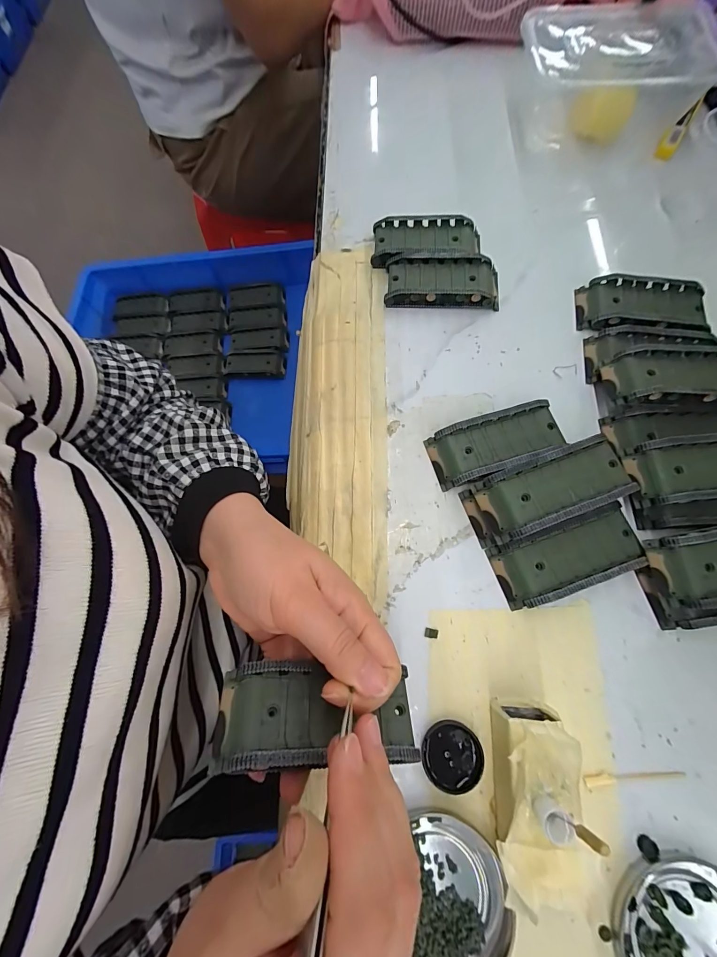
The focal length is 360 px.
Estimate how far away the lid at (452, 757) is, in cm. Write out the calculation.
Edges: (452, 720), (452, 795)
Real size ~ 4.5 cm
Apparent size = 795 - 720 = 75 px
Distance = focal length * real size / apparent size = 360 * 4.5 / 75 = 21.6 cm
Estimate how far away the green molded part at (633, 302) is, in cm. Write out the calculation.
Edges: (574, 302), (704, 302)
Real size ~ 10.8 cm
Apparent size = 704 - 574 = 130 px
Distance = focal length * real size / apparent size = 360 * 10.8 / 130 = 29.9 cm
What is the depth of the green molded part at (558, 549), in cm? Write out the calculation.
Edges: (499, 585), (634, 532)
Real size ~ 9.7 cm
Apparent size = sqrt((634 - 499)**2 + (585 - 532)**2) = 145 px
Distance = focal length * real size / apparent size = 360 * 9.7 / 145 = 24.1 cm
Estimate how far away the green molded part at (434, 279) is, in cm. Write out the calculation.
Edges: (388, 280), (497, 283)
Real size ~ 9.5 cm
Apparent size = sqrt((497 - 388)**2 + (283 - 280)**2) = 109 px
Distance = focal length * real size / apparent size = 360 * 9.5 / 109 = 31.4 cm
